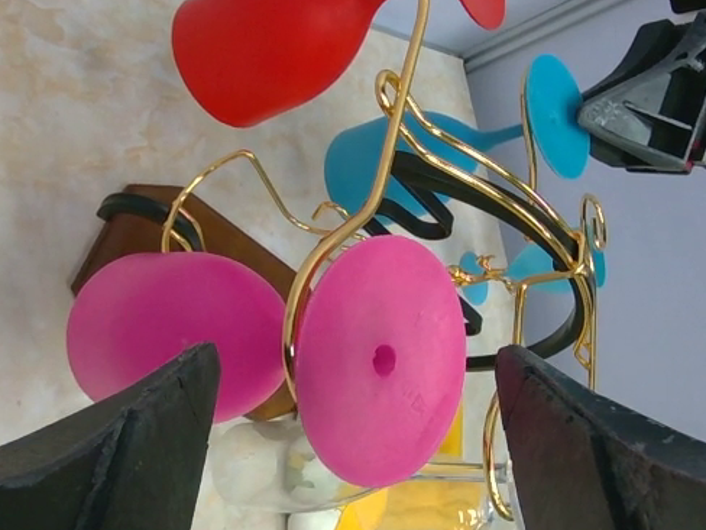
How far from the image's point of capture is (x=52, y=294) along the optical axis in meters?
0.367

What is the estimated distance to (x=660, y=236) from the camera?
2.597ft

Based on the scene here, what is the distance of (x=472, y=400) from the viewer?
724 mm

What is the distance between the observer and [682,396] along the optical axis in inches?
31.23

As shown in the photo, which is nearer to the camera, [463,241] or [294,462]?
[294,462]

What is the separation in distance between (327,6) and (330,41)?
17 mm

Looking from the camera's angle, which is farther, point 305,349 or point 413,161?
point 413,161

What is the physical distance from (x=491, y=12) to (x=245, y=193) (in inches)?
11.59

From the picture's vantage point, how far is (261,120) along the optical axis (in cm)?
34.7

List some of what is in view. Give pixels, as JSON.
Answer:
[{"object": "pink glass", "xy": [376, 358]}]

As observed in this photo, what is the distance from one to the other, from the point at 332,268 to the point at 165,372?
0.054 m

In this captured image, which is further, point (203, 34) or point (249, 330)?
point (203, 34)

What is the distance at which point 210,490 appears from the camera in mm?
423

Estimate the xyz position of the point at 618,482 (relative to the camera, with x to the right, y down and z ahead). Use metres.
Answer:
(0.037, 0.031, 0.078)

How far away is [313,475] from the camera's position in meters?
0.328

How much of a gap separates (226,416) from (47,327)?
20.3 centimetres

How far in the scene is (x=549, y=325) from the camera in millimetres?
892

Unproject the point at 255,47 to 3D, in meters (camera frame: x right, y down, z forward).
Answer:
(-0.051, -0.114, 0.301)
